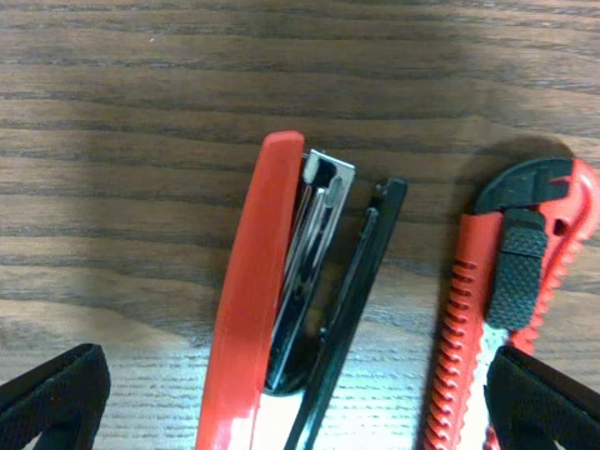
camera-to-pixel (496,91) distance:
5 inches
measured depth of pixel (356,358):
5 inches
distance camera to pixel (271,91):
5 inches
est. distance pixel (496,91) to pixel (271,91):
3 inches
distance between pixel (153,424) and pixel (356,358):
3 inches
